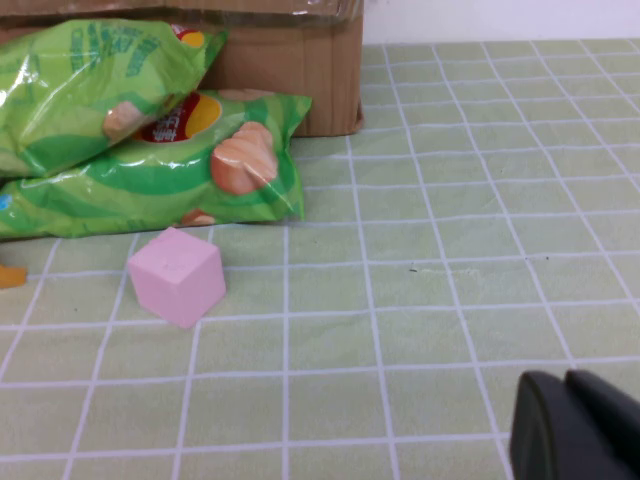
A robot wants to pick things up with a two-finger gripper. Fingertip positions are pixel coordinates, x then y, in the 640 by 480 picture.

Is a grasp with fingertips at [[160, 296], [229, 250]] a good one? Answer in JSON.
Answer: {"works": false, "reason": "finger_hits_object"}

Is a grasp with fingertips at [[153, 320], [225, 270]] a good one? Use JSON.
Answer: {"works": true}

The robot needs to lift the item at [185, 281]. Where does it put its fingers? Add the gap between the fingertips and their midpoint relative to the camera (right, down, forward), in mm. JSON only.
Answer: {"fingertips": [[116, 276], [250, 301]], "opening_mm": 82, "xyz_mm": [-77, 20, 346]}

